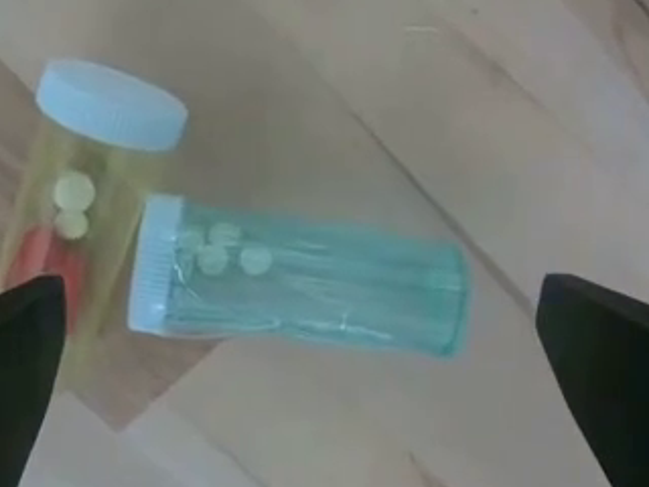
To slide the teal bottle @ [299, 283] until it touches the pale cap @ [112, 106], which way, right or left, must the teal bottle @ [299, 283] be pushed as seen in the image?
Answer:
Left.
If you traced a finger across the picture starting from its right side, would it hit the teal bottle @ [299, 283] after the pale cap @ [112, 106]?
Answer:
No.
If the image is read out row by row starting from the top, is the teal bottle @ [299, 283] reached after the pale cap @ [112, 106]?
Answer:
Yes.
Trimming the picture strip by strip from its bottom, does the pale cap @ [112, 106] survive longer than the teal bottle @ [299, 283]?
Answer:
Yes.
